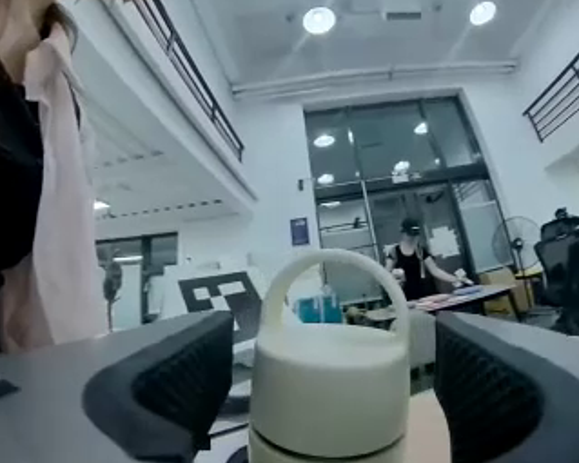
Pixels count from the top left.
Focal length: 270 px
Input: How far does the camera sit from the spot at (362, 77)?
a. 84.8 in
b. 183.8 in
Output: b
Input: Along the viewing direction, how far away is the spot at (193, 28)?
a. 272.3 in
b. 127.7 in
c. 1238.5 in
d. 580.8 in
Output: b
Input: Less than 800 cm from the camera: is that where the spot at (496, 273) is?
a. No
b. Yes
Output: b
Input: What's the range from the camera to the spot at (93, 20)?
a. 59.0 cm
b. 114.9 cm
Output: b
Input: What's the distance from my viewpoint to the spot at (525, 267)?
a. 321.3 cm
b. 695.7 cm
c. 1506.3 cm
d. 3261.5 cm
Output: a
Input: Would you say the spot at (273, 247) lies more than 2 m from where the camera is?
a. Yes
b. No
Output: a
